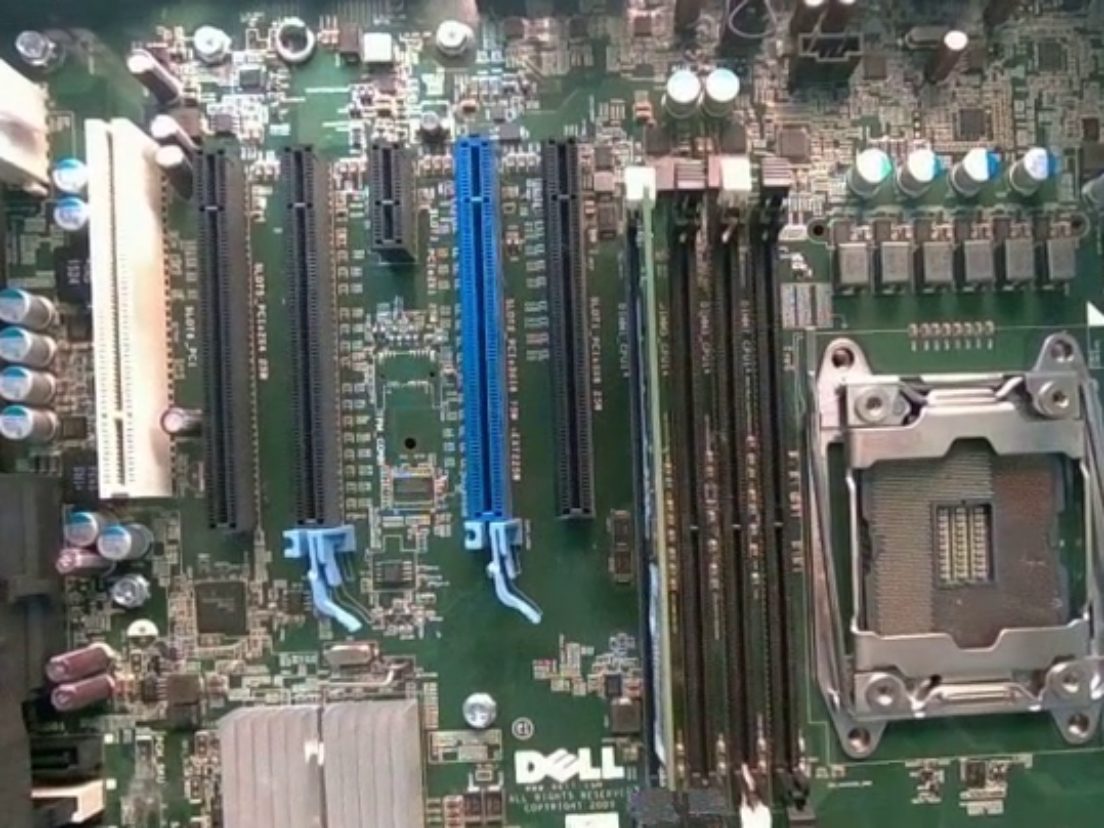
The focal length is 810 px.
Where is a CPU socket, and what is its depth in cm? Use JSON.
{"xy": [967, 540], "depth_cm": 20.1}
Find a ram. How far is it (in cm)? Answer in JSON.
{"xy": [650, 474], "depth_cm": 19.3}
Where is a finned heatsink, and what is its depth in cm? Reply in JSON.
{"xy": [322, 798], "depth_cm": 18.9}
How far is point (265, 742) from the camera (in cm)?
18.4
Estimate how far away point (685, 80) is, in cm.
19.1
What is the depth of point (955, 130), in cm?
20.3
